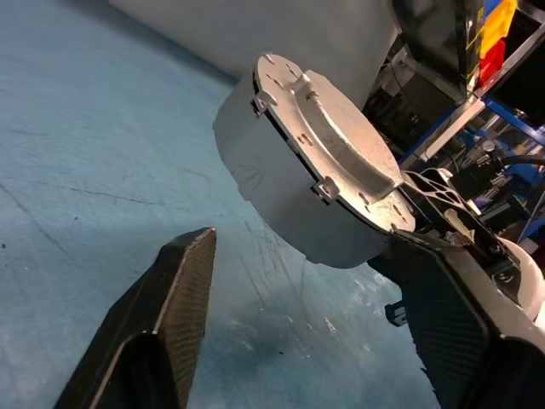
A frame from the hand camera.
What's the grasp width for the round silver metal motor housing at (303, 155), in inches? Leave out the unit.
2.7

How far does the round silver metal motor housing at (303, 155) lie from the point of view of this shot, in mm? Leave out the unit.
93

